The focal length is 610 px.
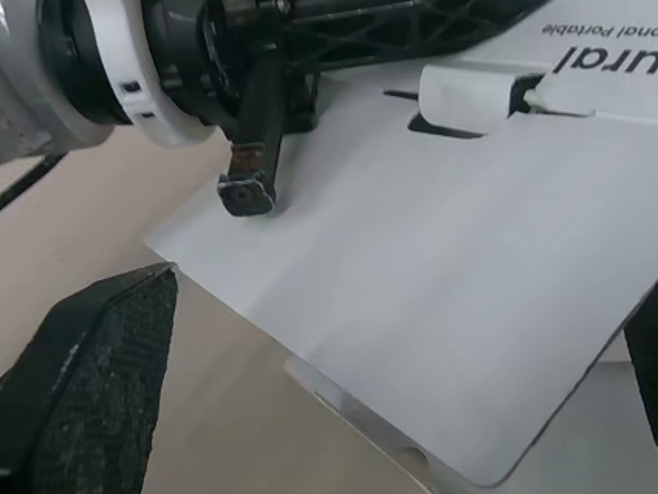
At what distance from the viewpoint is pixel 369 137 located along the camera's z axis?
0.169 m

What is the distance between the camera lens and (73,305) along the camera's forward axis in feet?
0.251

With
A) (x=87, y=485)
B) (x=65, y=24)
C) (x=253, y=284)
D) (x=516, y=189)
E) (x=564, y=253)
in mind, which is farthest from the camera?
(x=65, y=24)

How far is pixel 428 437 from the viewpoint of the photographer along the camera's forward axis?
9.8cm

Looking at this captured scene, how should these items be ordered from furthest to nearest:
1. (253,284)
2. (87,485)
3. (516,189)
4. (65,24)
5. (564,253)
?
(65,24), (253,284), (516,189), (564,253), (87,485)

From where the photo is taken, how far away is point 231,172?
0.501ft

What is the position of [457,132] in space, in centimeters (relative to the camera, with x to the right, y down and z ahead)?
(3.3, -2.9, 15.3)

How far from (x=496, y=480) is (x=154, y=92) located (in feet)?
0.431

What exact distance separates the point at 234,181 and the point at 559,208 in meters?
0.077

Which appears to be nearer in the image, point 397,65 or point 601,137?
point 601,137

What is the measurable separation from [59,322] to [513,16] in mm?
144

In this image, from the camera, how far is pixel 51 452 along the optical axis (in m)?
0.060

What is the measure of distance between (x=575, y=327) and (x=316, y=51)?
11.2 cm

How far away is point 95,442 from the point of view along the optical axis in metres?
0.068

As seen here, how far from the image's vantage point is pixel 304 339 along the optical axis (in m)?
0.130

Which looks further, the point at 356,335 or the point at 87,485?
the point at 356,335

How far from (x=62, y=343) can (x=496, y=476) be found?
0.061 metres

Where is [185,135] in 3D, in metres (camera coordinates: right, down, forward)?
(-0.043, -0.033, 0.183)

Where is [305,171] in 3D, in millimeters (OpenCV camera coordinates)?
(-7, -21, 173)

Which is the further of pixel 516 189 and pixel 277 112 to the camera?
pixel 277 112

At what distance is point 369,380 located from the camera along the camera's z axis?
0.367 feet

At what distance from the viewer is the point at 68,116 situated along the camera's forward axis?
18.9cm
